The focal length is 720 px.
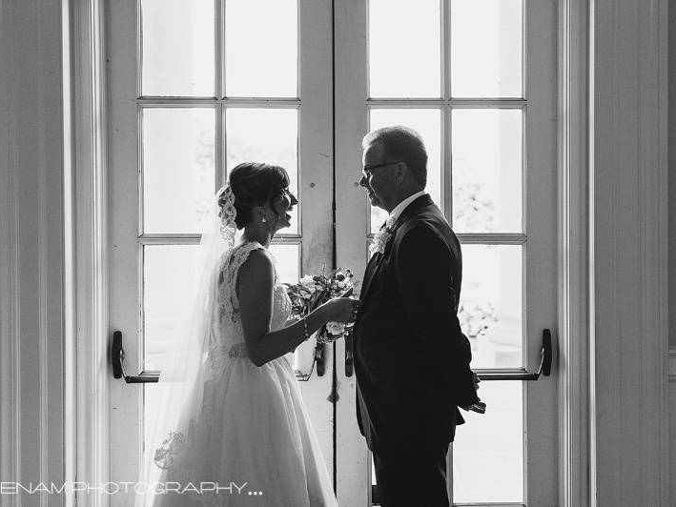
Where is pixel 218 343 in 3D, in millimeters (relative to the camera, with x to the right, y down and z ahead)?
(-375, 284, 2277)

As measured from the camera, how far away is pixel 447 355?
6.73 feet

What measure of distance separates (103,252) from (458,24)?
5.06ft

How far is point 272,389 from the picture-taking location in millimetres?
2247

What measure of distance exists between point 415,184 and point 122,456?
1.46 m

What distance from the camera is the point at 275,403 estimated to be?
223cm

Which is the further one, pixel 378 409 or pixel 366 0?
pixel 366 0

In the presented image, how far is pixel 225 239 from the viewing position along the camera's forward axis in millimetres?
2333

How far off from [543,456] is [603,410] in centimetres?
36

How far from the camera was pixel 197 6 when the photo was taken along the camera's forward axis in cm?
266

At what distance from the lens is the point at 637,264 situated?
7.91ft

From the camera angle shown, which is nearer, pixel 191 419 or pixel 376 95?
pixel 191 419

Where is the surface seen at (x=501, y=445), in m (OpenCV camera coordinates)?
(0.61, 0.72, 2.71)

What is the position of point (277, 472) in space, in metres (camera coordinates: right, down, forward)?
(-0.18, 0.66, 2.18)

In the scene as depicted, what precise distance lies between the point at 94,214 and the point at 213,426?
865 millimetres

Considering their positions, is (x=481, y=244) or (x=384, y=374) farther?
(x=481, y=244)

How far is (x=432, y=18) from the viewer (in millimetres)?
2690

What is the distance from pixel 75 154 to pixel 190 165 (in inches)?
15.9

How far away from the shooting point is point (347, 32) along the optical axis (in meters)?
2.66

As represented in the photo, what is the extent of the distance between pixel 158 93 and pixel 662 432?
2.13m

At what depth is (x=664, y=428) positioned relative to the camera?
243 centimetres
